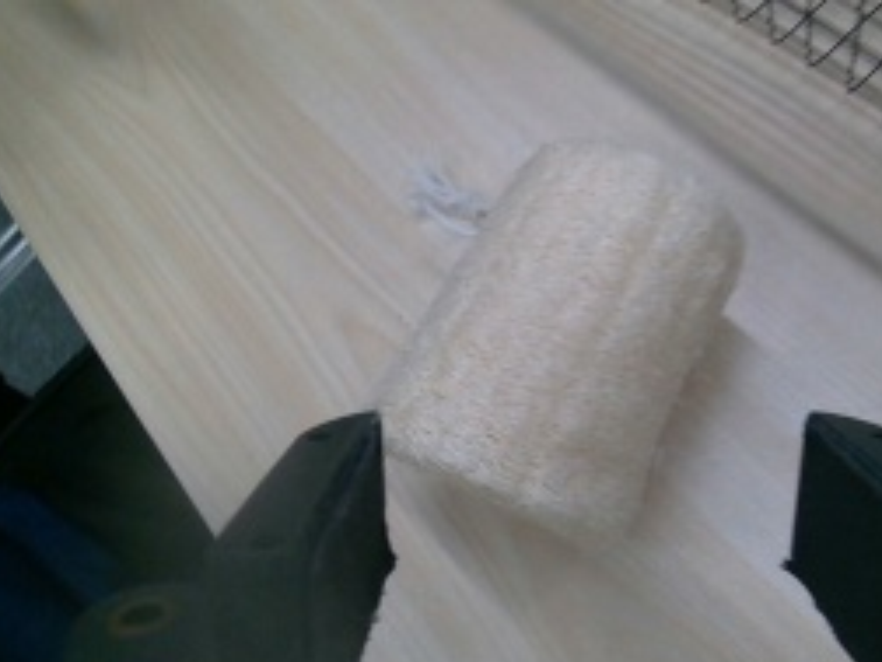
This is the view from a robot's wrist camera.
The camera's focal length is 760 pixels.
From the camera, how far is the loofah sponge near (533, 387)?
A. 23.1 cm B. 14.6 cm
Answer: B
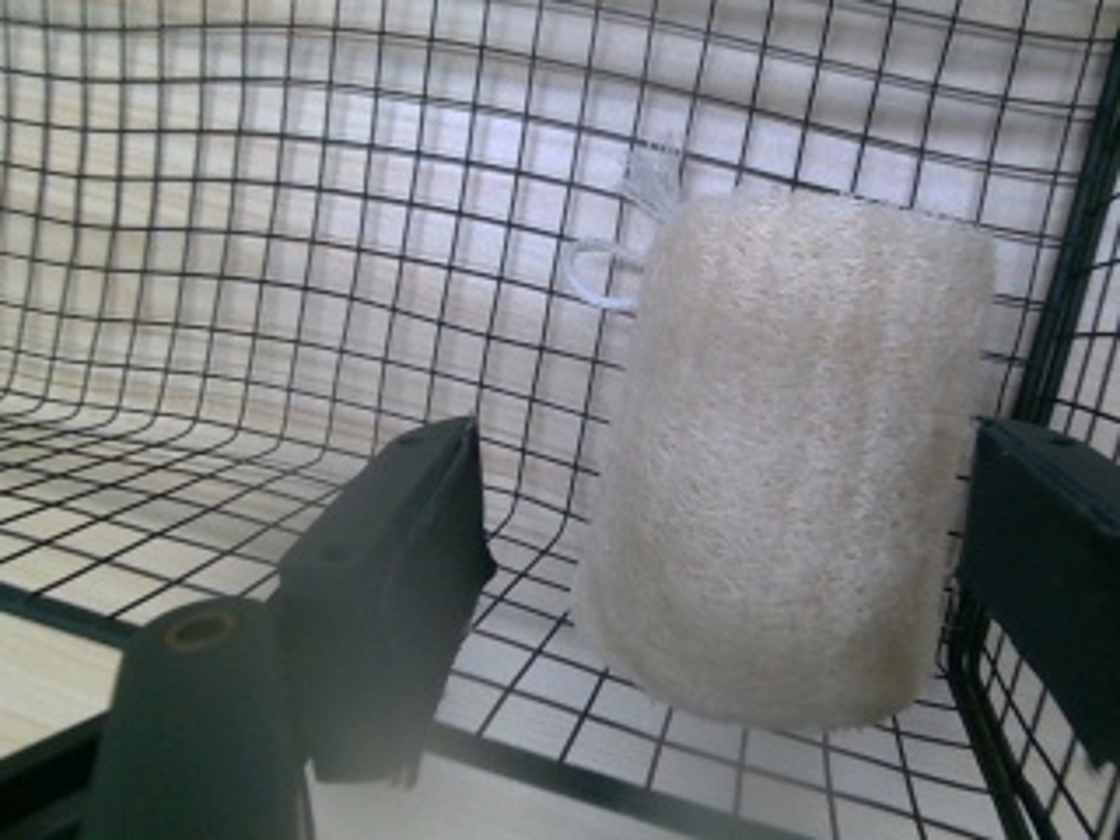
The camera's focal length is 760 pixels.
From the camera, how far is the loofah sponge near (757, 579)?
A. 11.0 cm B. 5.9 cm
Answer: A
